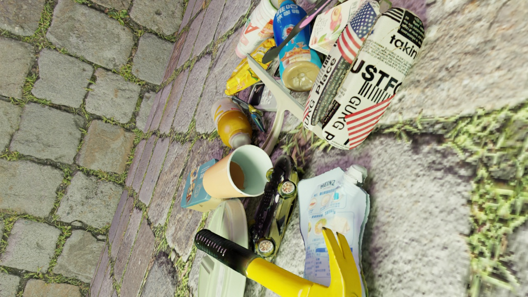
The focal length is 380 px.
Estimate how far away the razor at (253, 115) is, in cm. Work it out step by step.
Opposite edges: (231, 96), (264, 131)
Physical size parallel to the image plane: about 9.5 cm
Size in the image = sqrt((264 - 231)^2 + (131 - 96)^2) = 48 px
Depth = focal length * physical size / size in the image = 380 * 9.5 / 48 = 75.2 cm
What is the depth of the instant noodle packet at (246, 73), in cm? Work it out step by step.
Opposite edges: (273, 38), (226, 95)
Physical size parallel to the image plane: about 15.4 cm
Size in the image = sqrt((273 - 226)^2 + (95 - 38)^2) = 74 px
Depth = focal length * physical size / size in the image = 380 * 15.4 / 74 = 79.1 cm
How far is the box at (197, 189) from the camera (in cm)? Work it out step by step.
Opposite edges: (208, 160), (208, 211)
Physical size parallel to the image plane: about 10.6 cm
Size in the image = 211 - 160 = 51 px
Depth = focal length * physical size / size in the image = 380 * 10.6 / 51 = 79.0 cm
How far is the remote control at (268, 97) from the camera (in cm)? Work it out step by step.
Opposite edges: (252, 86), (283, 86)
Physical size parallel to the image plane: about 5.9 cm
Size in the image = 283 - 252 = 31 px
Depth = focal length * physical size / size in the image = 380 * 5.9 / 31 = 72.3 cm
